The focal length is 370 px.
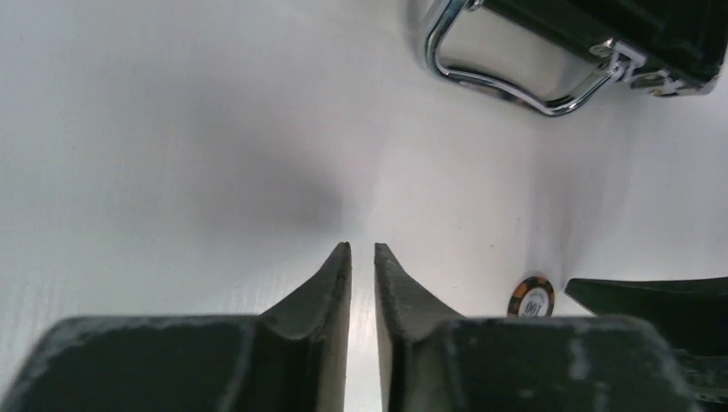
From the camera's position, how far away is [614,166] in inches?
9.80

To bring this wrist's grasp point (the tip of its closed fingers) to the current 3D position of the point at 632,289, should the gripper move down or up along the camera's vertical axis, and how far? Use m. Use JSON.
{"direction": "down", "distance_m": 0.028}

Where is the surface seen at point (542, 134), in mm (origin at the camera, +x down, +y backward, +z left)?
(-42, -212, -102)

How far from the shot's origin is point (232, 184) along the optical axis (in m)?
0.138

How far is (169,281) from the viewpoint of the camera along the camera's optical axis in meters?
0.133

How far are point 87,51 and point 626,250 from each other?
33.2 cm

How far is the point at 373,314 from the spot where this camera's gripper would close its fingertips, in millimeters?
44

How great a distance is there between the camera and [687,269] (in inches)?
12.72

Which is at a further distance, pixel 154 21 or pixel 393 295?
pixel 154 21

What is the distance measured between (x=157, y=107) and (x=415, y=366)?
0.120 m

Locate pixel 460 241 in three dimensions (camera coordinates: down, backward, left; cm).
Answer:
(1.8, -19.5, -5.0)

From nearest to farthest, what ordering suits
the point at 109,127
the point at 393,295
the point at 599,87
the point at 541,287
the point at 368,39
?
the point at 393,295 → the point at 109,127 → the point at 368,39 → the point at 599,87 → the point at 541,287

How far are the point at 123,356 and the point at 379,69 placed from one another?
5.84 inches

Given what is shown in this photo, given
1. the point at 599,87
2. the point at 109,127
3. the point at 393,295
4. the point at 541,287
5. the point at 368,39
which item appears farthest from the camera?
the point at 541,287

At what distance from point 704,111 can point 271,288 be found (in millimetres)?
358

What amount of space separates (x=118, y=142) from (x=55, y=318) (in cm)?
6.1

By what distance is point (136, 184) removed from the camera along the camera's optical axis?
0.124m

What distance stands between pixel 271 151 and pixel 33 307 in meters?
0.091

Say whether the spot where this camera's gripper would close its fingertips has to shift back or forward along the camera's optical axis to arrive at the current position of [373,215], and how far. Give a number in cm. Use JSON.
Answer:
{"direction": "forward", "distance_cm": 1.9}

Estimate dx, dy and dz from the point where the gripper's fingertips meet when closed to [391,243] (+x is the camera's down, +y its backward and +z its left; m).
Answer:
(0.000, -0.026, -0.014)

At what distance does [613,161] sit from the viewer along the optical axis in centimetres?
24.7

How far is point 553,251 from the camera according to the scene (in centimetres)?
23.3

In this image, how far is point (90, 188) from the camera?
118mm

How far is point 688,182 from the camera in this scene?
0.301m

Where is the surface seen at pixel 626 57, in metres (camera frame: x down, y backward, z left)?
(-0.075, -0.183, -0.131)

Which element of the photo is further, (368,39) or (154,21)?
(368,39)

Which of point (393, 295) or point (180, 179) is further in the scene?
point (180, 179)
